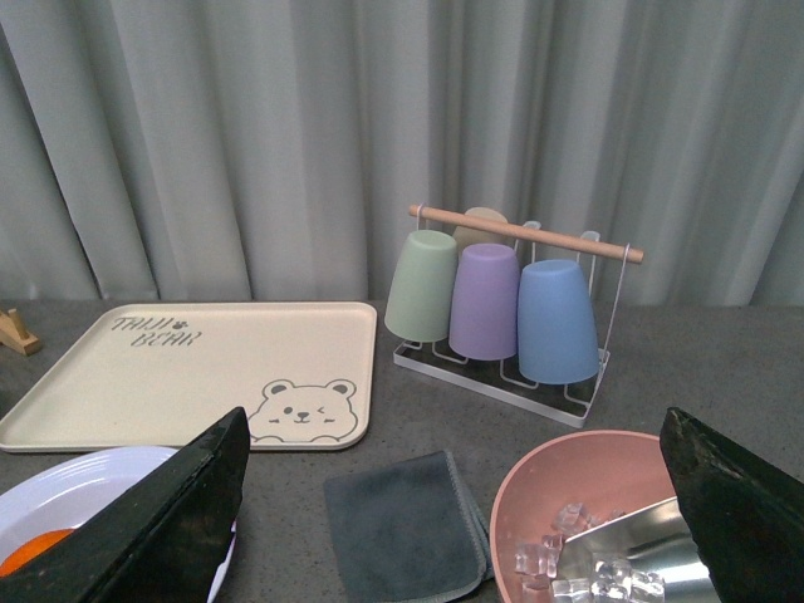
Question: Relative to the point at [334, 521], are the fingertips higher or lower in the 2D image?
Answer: higher

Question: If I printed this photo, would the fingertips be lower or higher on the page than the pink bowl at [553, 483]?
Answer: higher

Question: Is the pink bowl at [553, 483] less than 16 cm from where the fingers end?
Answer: nope

